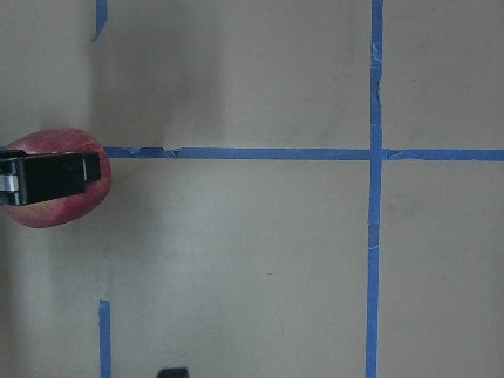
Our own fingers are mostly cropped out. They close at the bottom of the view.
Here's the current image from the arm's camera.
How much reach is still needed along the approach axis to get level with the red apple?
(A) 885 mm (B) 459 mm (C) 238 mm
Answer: (C)
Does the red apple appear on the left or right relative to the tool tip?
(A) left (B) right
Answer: (A)
